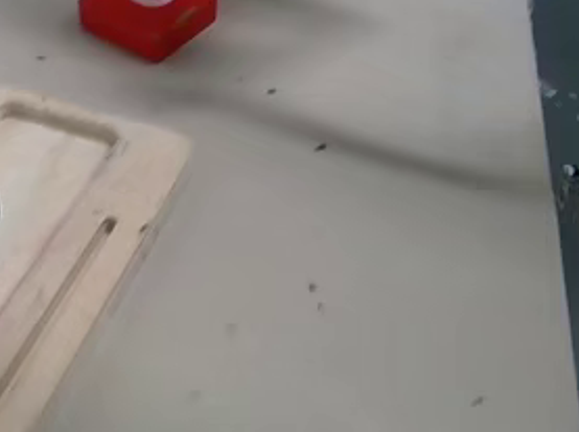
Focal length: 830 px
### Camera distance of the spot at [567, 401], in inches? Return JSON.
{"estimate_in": 6.7}

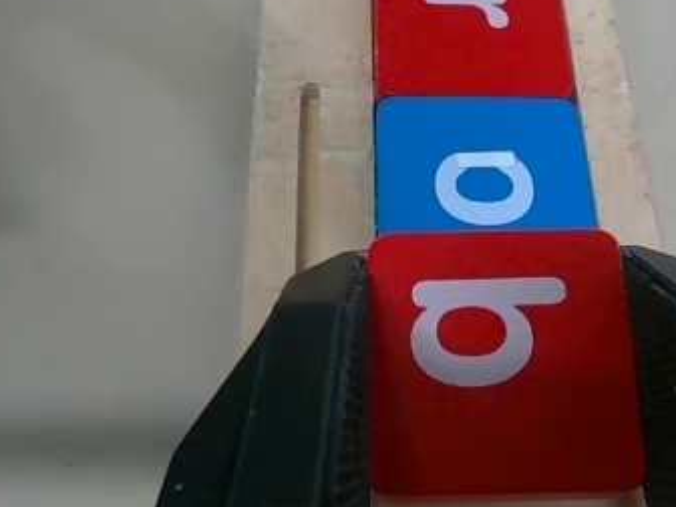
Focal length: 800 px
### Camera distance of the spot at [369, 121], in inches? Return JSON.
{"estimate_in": 4.9}

